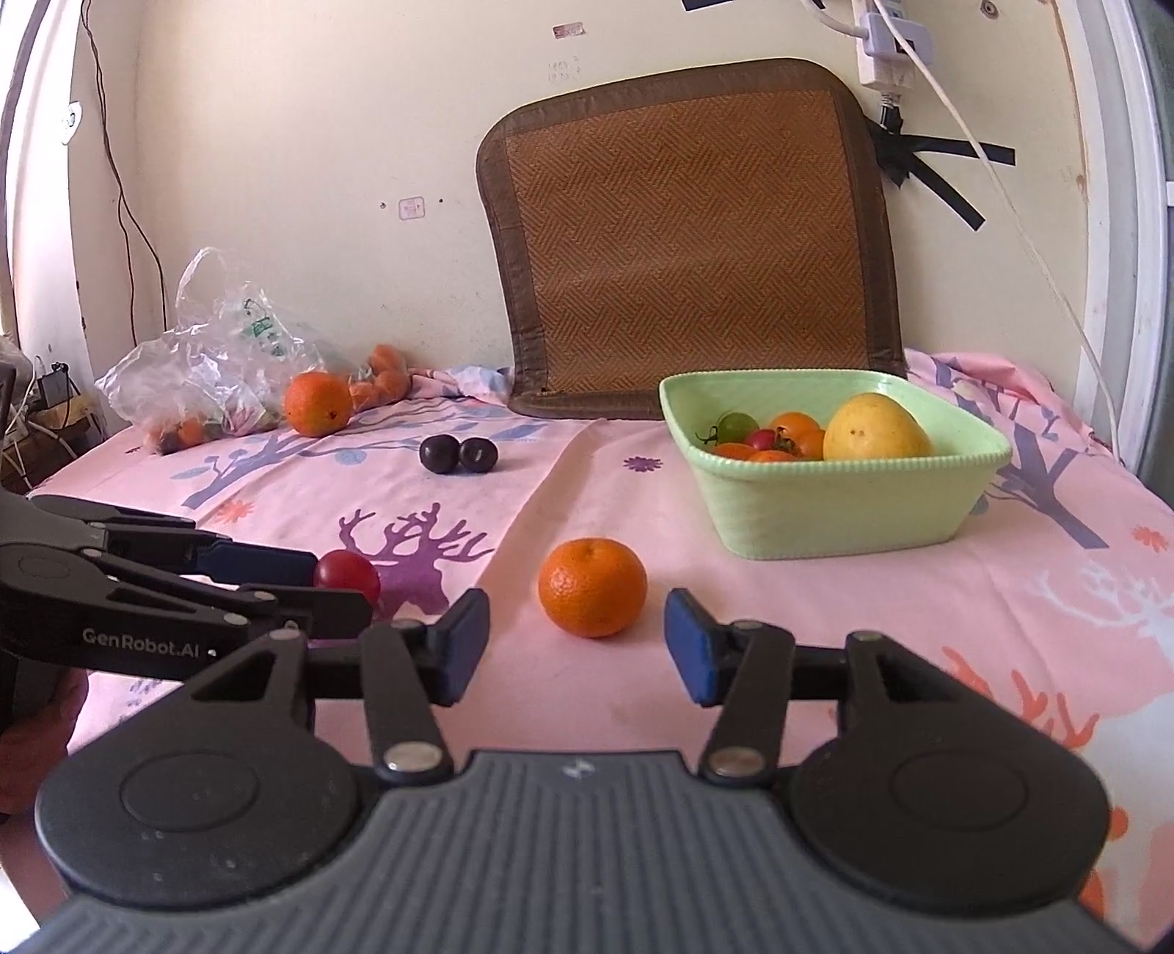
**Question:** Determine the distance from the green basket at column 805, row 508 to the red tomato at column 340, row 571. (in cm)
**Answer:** around 19.3cm

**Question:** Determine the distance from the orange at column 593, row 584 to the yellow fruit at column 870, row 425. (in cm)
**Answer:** around 15.1cm

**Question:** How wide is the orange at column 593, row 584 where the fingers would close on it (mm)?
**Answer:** around 41mm

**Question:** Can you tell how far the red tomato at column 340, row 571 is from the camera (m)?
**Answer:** around 0.206m

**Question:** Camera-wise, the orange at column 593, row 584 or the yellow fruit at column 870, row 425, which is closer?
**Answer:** the orange

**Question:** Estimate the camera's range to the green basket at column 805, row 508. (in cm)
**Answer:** around 21.4cm

